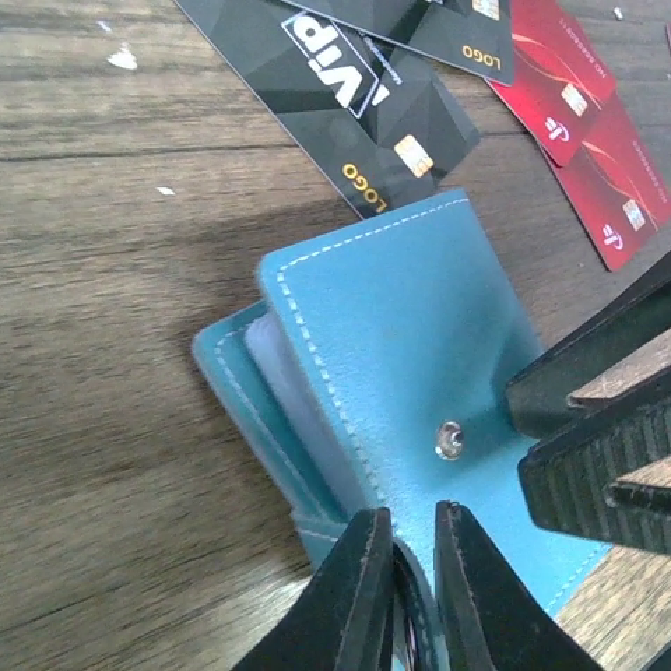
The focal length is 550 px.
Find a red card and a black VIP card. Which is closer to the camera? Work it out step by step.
Red card: at (562, 87), depth ≈ 19.3 cm
Black VIP card: at (369, 111), depth ≈ 15.1 cm
Comparison: 15.1 < 19.3
Closer: black VIP card
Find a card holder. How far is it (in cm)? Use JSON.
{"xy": [387, 334], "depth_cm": 11.6}
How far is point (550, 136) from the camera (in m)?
0.186
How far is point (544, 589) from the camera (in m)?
0.133
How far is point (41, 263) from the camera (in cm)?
10.6
